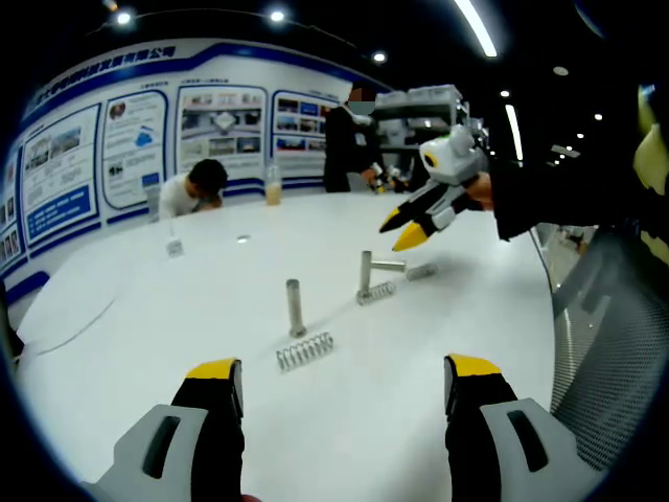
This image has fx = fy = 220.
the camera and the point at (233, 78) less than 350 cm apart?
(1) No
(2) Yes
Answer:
(2) Yes
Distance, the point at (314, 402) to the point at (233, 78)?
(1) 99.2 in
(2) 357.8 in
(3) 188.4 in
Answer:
(1) 99.2 in
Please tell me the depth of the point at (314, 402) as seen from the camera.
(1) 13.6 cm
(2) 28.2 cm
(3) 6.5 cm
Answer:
(1) 13.6 cm
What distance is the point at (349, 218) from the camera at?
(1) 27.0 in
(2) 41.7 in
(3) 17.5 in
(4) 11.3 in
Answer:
(1) 27.0 in
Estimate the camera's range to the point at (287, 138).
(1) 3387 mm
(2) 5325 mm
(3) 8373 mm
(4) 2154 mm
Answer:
(4) 2154 mm
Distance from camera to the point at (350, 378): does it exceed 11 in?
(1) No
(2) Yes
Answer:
(1) No
